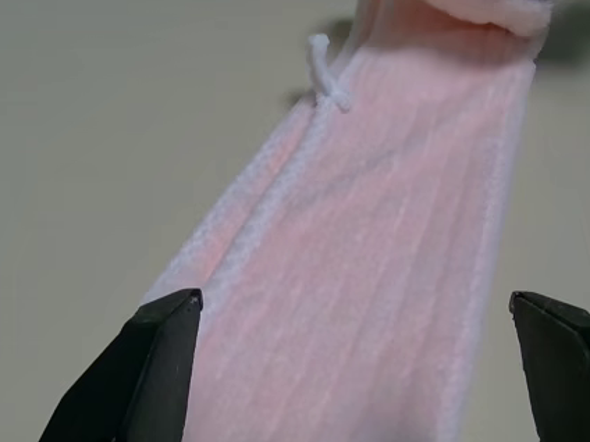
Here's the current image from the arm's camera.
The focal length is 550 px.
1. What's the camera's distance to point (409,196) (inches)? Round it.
10 in
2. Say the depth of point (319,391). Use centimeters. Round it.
20 cm
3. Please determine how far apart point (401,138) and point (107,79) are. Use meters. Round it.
0.19 m
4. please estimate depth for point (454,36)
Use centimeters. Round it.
38 cm
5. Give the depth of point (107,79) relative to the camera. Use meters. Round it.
0.35 m
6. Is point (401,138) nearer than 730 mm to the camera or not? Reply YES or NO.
YES
